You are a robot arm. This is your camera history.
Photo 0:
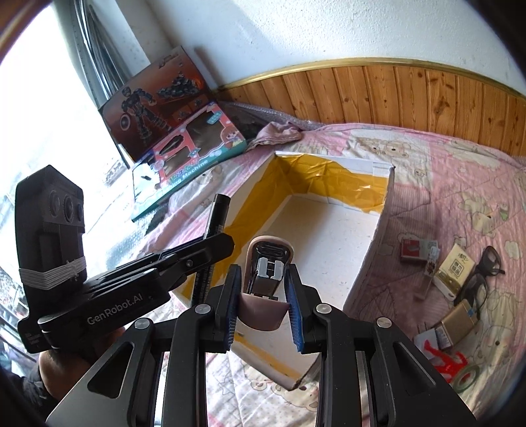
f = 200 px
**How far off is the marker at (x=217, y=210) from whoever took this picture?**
15.5 cm.

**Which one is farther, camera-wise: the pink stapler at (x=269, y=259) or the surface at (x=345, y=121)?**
The surface at (x=345, y=121).

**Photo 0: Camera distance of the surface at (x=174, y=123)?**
72.7 cm.

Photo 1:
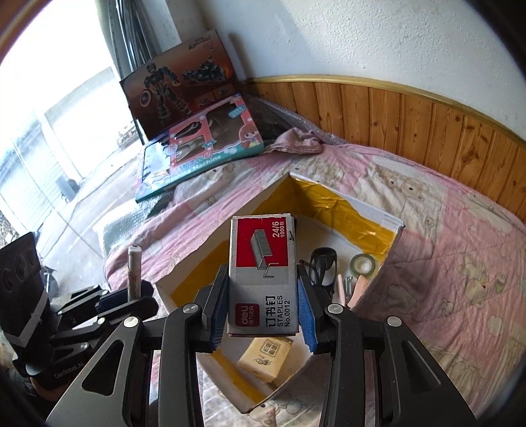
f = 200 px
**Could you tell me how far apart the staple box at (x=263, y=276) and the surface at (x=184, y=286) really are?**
25.4 cm.

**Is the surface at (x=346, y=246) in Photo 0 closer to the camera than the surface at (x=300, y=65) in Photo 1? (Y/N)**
Y.

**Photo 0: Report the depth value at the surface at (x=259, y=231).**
40.2 cm.

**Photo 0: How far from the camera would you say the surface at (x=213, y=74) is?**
68.4 cm.

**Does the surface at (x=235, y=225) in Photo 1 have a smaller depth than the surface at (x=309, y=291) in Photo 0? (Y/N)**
N.

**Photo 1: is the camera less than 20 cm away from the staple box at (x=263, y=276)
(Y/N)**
Y.

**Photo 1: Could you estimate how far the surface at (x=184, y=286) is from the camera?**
30.9 cm.

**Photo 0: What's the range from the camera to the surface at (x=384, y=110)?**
45.4 cm.

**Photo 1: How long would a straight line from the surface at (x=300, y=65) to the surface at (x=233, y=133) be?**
32.3 cm.

